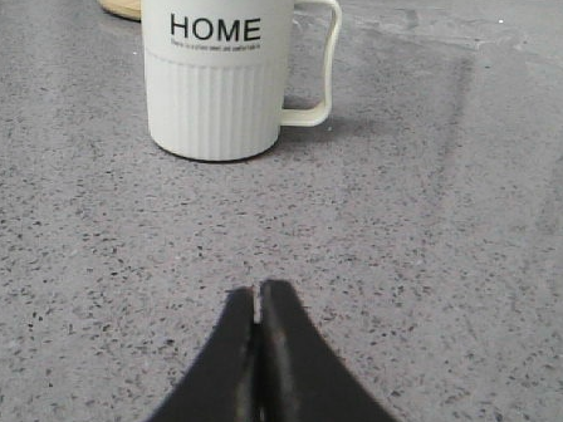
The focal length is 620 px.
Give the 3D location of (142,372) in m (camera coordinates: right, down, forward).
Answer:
(-0.046, 0.053, 0.207)

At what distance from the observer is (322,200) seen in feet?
1.015

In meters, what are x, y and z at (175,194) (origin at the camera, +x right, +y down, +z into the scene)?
(-0.052, -0.008, 0.303)

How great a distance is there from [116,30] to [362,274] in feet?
1.187

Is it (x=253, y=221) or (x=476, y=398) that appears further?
(x=253, y=221)

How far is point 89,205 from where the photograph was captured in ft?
0.942

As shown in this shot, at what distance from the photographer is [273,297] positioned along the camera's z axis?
0.108m

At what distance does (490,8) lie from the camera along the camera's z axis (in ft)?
2.285

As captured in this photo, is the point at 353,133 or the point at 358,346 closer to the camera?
the point at 358,346

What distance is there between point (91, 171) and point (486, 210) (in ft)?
0.660

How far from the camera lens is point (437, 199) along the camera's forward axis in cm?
32.0

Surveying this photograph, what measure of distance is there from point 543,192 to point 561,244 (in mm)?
49

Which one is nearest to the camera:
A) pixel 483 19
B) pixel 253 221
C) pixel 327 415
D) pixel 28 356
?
pixel 327 415

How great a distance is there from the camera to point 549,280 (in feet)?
0.888

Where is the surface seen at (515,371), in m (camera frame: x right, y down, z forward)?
(0.080, 0.055, 0.225)

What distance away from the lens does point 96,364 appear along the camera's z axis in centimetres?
20.8

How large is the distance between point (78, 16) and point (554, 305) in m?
0.467

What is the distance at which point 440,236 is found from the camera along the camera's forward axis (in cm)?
29.1

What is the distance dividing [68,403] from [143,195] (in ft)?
0.408

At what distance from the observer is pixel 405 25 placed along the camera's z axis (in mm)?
607

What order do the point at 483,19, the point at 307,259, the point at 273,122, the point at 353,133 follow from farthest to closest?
the point at 483,19, the point at 353,133, the point at 273,122, the point at 307,259

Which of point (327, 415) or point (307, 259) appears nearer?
point (327, 415)

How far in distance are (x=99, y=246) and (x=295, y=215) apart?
0.092 metres
